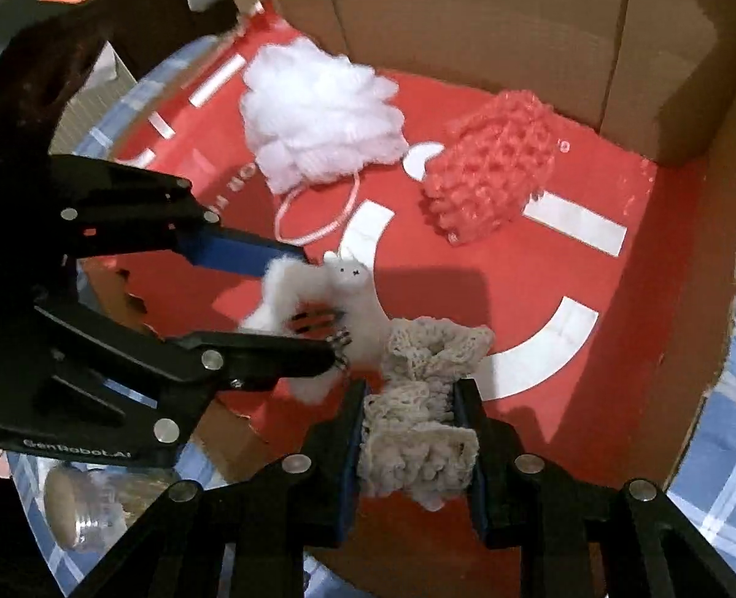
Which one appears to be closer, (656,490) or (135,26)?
(656,490)

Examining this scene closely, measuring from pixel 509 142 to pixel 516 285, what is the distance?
0.069 metres

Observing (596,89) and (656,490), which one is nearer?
(656,490)

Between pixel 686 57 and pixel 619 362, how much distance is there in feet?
0.524

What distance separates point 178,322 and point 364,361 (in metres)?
0.130

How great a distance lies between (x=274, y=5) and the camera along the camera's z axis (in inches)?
9.96

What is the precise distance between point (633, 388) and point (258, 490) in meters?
0.136

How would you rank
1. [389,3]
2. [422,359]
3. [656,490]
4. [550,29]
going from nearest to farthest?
1. [656,490]
2. [422,359]
3. [550,29]
4. [389,3]

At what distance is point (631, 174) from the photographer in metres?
0.179

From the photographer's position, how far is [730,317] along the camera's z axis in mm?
70

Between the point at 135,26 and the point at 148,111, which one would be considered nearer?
the point at 148,111

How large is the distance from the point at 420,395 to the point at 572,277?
4.44 inches

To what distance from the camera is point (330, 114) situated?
0.179m

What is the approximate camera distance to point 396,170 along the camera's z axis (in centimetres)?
21.8

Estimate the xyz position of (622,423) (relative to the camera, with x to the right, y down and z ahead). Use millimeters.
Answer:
(95, 48, 114)

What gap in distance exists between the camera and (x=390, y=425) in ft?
0.311

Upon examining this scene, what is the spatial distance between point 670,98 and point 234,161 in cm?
29.5

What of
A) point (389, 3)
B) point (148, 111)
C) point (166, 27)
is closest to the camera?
point (389, 3)

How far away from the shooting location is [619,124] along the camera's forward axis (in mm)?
175

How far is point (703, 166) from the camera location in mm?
135

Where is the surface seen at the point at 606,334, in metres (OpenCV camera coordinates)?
(0.109, 0.017, 0.149)

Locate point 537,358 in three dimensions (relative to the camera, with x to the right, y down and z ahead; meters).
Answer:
(0.076, 0.027, 0.157)

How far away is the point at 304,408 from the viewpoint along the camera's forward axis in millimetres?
173
